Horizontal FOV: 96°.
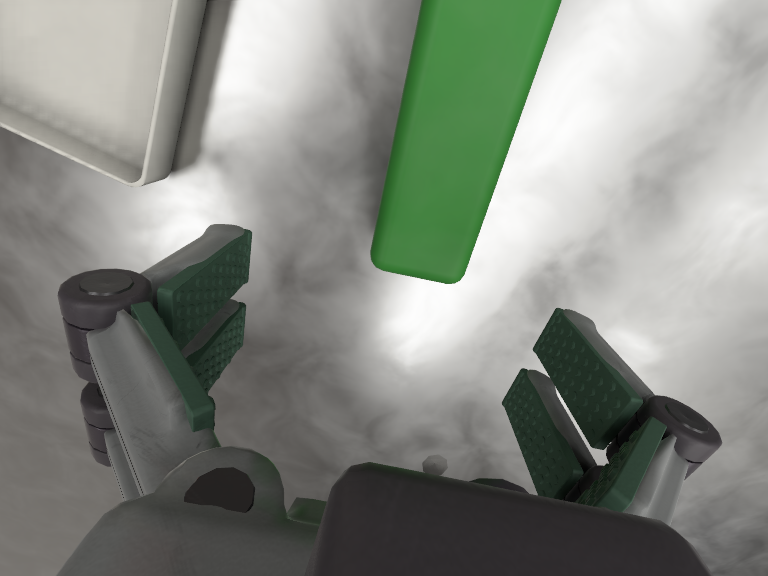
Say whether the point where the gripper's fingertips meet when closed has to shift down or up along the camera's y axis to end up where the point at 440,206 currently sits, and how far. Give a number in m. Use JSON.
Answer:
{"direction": "up", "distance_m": 0.059}

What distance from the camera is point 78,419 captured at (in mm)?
349

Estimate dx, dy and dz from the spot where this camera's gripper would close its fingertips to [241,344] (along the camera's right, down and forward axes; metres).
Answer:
(-0.060, 0.008, 0.003)

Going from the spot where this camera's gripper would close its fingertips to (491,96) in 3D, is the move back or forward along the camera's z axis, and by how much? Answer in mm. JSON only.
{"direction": "forward", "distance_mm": 26}

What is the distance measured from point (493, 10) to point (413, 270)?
0.125 m

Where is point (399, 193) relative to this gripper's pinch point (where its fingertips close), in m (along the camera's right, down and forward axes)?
(0.005, -0.065, 0.048)

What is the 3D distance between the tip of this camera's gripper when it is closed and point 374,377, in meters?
0.185

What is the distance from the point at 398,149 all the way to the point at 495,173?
51 millimetres

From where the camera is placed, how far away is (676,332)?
27.5 centimetres

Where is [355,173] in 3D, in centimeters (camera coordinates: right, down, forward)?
(-1.9, -7.5, 22.8)

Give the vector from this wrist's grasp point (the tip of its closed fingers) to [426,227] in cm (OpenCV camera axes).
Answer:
(2.0, -4.8, 5.6)

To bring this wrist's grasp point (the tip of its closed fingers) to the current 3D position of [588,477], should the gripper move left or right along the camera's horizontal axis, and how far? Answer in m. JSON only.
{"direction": "right", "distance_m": 0.057}

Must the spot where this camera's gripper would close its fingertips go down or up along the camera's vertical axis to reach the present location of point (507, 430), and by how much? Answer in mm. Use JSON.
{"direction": "down", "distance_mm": 122}

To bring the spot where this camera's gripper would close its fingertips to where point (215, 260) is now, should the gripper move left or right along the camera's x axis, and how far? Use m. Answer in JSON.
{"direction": "left", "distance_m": 0.050}

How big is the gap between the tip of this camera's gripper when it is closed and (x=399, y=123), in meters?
0.104

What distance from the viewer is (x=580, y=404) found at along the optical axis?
0.105 metres

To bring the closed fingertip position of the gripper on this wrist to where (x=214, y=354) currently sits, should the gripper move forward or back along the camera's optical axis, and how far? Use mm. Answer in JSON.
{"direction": "back", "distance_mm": 21}

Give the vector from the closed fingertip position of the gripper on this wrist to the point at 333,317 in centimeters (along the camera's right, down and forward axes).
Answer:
(-4.4, 0.9, 14.5)

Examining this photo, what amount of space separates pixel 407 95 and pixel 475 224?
0.074m

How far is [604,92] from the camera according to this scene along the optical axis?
201 mm
